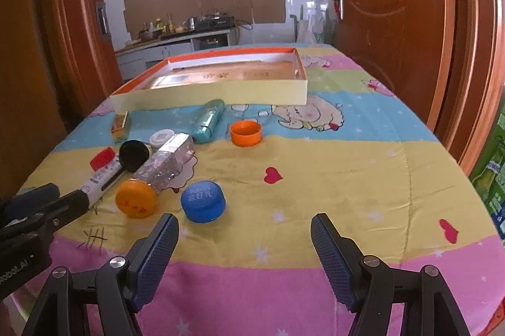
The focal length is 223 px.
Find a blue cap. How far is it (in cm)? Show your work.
Pixel: (202, 201)
Edge pixels: (182, 208), (223, 195)
Size in the image = √((223 - 182)² + (208 - 195)²) = 43 px
Actual size ≈ 2.9 cm
Distance = focal length × actual size / size in the image = 223 × 2.9 / 43 = 15.0 cm
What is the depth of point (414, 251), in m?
0.101
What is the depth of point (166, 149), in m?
0.186
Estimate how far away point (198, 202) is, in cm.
14.0
